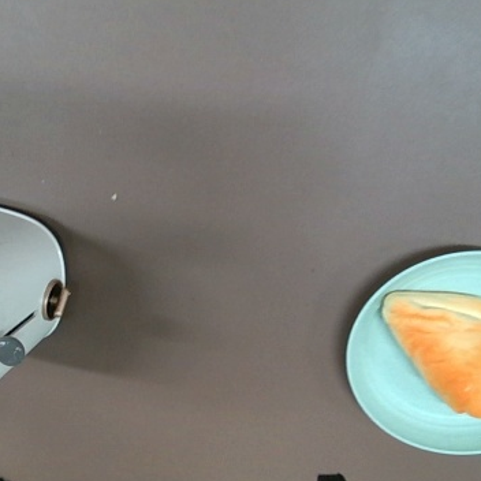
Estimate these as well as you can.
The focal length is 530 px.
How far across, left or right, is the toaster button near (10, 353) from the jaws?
13.5 cm left

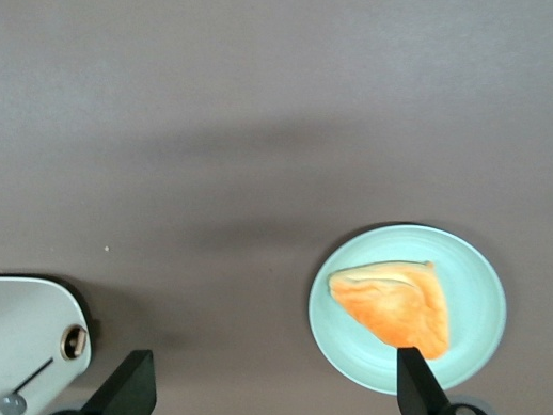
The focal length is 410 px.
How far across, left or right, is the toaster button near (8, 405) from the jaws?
25.9 cm left

